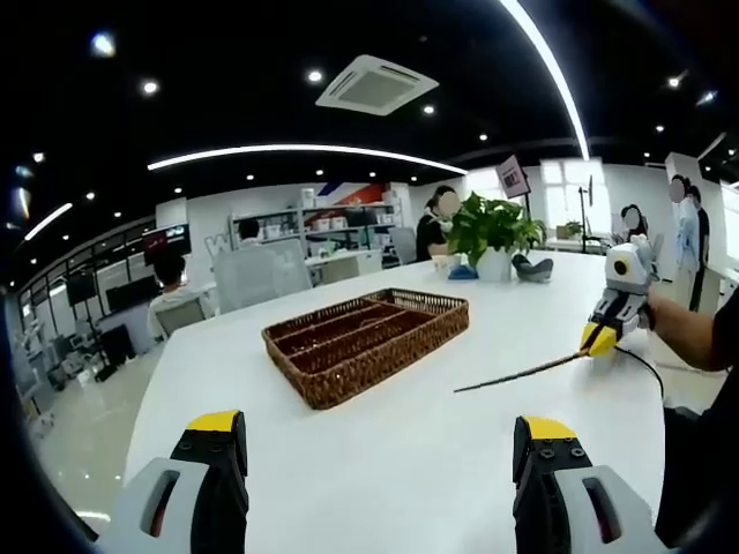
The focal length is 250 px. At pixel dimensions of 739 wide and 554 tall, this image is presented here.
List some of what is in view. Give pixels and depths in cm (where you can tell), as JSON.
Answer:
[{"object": "brown wicker cutlery tray", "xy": [431, 328], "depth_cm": 38.3}, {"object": "white table", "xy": [382, 462], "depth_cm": 19.1}, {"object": "utensil", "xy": [521, 374]}, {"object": "potted plant", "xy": [494, 231], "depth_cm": 72.1}]

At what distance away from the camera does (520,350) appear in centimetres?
34.3

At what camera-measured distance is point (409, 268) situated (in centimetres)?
128.8

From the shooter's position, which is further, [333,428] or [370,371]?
[370,371]

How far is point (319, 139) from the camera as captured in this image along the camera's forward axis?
3.240m

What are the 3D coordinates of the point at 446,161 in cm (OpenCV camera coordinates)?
(141.4, -312.3, 472.7)

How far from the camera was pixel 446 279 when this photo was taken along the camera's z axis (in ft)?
2.982

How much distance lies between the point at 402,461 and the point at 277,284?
1012mm

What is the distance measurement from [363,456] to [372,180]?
6.301 meters

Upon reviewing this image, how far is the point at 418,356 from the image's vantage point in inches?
14.59

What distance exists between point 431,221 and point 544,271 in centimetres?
109.0

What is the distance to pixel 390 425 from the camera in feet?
0.788

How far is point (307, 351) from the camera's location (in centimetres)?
34.2

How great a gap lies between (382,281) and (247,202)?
194.91 inches

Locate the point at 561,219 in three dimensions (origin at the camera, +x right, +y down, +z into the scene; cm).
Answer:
(360.6, -162.1, 378.1)

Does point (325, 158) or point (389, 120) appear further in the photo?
point (325, 158)

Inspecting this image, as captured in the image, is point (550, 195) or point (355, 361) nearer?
point (355, 361)

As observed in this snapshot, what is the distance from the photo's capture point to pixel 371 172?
548.7 centimetres
